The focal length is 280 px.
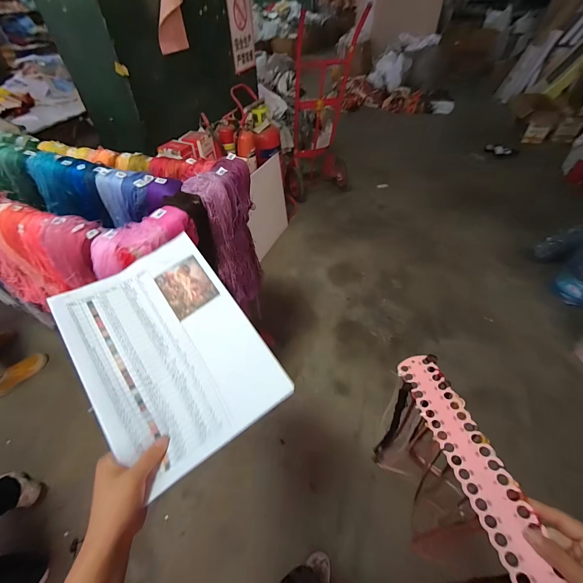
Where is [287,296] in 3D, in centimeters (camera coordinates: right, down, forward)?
(-2.9, 3.3, 191.3)

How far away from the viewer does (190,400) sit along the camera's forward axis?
1.179 feet

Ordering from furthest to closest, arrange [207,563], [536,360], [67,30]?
[536,360] → [67,30] → [207,563]

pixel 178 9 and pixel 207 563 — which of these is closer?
pixel 207 563

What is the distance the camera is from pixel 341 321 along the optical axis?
5.436ft

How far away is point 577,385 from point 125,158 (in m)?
2.27

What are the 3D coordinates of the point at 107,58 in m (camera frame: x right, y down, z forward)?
(-0.784, -0.994, 1.200)

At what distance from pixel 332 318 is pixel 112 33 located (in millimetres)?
1671

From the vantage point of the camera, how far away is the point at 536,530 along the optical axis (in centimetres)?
30.5

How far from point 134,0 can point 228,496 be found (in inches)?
81.04

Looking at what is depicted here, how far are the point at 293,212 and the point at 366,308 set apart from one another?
1.07 m

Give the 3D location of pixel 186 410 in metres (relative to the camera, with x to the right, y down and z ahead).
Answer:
(-0.132, 0.149, 0.353)

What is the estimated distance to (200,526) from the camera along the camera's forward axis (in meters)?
1.09

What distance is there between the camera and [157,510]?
3.616 ft

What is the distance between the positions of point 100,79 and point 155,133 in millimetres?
284

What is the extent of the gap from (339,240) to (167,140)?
1276 millimetres

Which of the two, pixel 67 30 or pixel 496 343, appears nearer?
pixel 67 30

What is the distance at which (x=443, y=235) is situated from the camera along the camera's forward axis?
2114 millimetres

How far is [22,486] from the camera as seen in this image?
3.573 feet

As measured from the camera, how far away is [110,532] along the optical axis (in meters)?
0.28

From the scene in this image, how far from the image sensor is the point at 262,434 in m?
1.25

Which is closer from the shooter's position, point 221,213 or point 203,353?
point 203,353

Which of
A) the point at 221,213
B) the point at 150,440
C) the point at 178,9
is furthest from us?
the point at 178,9
